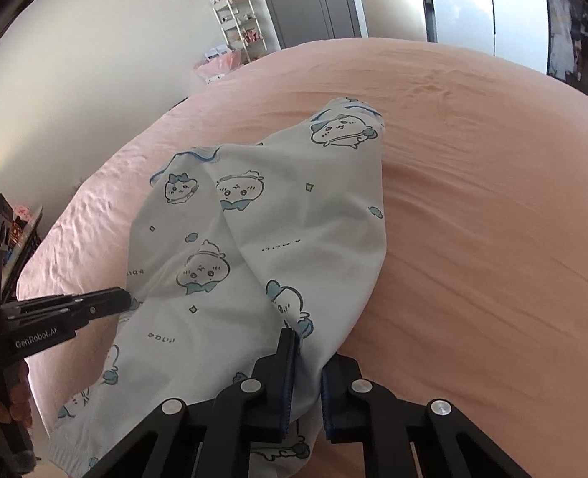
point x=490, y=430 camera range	7 centimeters.
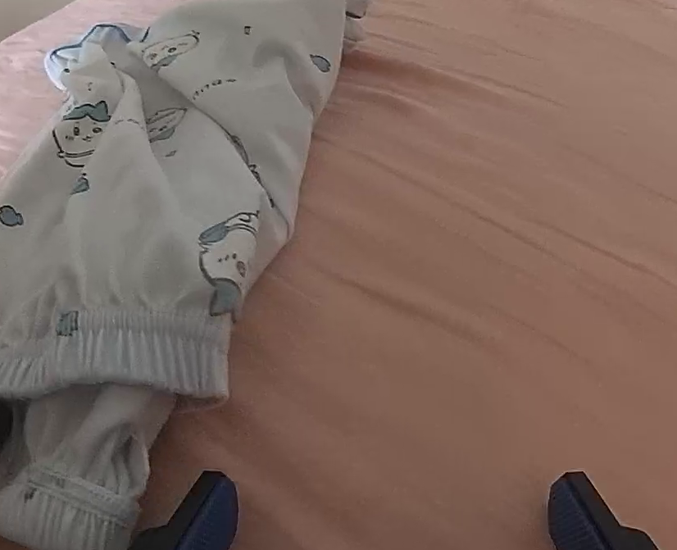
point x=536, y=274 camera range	16 centimeters.
